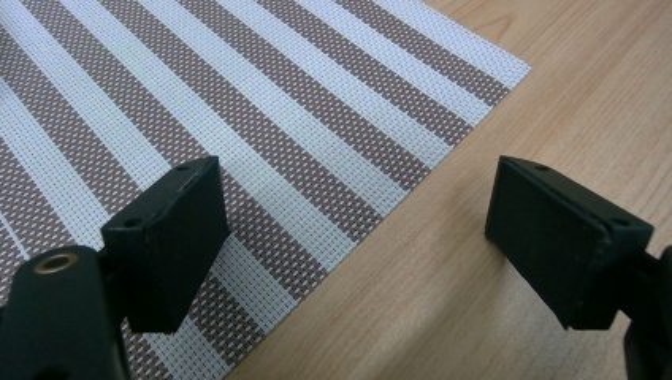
1. which of the surface at column 301, row 83 and the surface at column 553, row 236 does the camera see from farther away
surface at column 301, row 83
2. Depth estimate for the surface at column 515, row 130, please. Measure in centimetres.
11.6
3. is the camera less than 26 cm away from the surface at column 121, row 68
Yep
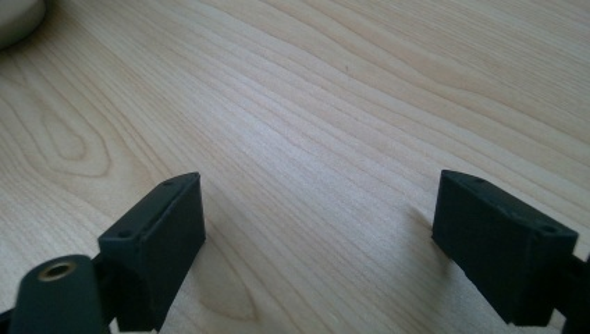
4. which of the surface at column 298, row 89 and the surface at column 372, row 255 does the camera see from farther away
surface at column 298, row 89
5. Depth estimate for the surface at column 146, row 238, please. Measure in centimetres.
6.5
6. is the camera less than 8 cm away from the surface at column 404, row 159
Nope
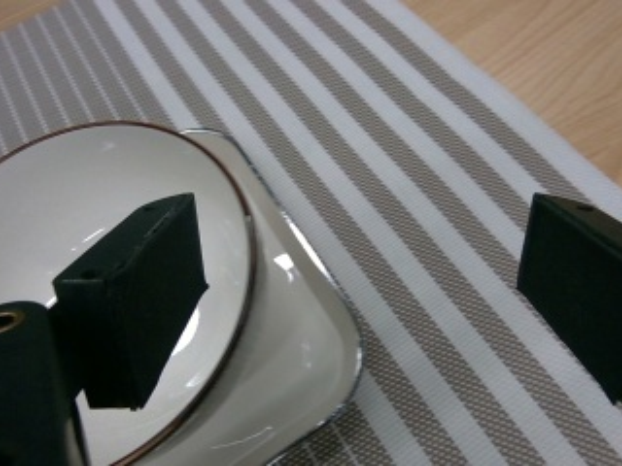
7. which of the surface at column 166, row 53 and the surface at column 109, row 144 does the camera see from farther away
surface at column 166, row 53
8. Depth estimate for the surface at column 551, row 43, please. Measure in centimetres.
22.1
9. is the camera less than 30 cm away from the surface at column 333, row 103
Yep
